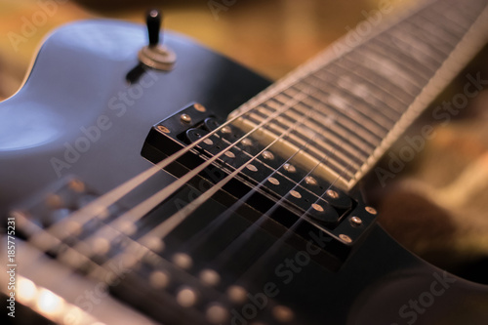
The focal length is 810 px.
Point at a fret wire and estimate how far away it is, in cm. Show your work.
Position in the image: (303, 142)
Opposite edges: (250, 116), (357, 169)
Size in the image = sqrt((357 - 250)^2 + (169 - 116)^2) = 119 px
Actual size: about 4.8 cm
Distance from the camera = focal length * actual size / size in the image = 810 * 4.8 / 119 = 32.7 cm
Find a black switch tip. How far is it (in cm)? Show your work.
Position in the image: (153, 26)
Opposite edges: (153, 9), (153, 45)
Size in the image = 45 - 9 = 36 px
Actual size: about 1.6 cm
Distance from the camera = focal length * actual size / size in the image = 810 * 1.6 / 36 = 36.0 cm
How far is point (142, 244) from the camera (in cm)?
25.8
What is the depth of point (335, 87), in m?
0.38
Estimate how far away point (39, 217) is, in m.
0.25
